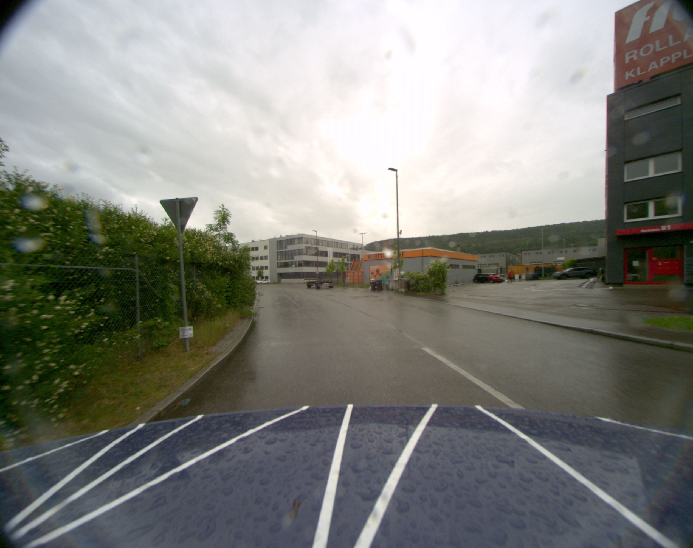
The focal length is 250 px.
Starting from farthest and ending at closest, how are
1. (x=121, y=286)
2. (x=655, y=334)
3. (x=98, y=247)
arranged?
(x=655, y=334), (x=121, y=286), (x=98, y=247)

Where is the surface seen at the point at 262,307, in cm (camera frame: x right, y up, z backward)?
(-515, -209, -1540)

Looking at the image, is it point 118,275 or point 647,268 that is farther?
point 647,268

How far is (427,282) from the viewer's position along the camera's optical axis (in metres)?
18.0

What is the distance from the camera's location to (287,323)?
378 inches

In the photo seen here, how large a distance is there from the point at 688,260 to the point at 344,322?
19692 mm

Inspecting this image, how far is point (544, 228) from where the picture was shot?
131 ft

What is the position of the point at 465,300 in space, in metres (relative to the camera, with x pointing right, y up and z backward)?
(7.07, -1.57, -14.63)

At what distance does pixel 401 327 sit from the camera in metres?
7.85

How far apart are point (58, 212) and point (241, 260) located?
688 cm

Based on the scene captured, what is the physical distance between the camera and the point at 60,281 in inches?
136

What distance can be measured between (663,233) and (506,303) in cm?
1016

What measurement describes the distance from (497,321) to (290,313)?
878 cm

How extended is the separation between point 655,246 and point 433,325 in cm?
1705

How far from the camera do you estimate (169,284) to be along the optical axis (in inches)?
249

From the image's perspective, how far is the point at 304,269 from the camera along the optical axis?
75.7m

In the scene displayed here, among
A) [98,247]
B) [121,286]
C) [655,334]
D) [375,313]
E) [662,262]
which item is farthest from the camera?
[662,262]

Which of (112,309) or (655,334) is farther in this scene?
(655,334)

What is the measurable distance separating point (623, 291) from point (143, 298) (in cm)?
2273

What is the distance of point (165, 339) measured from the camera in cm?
551

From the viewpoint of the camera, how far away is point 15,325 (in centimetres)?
255

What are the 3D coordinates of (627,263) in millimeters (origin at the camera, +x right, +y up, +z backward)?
(17636, 684, -15355)

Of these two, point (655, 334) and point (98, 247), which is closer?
point (98, 247)
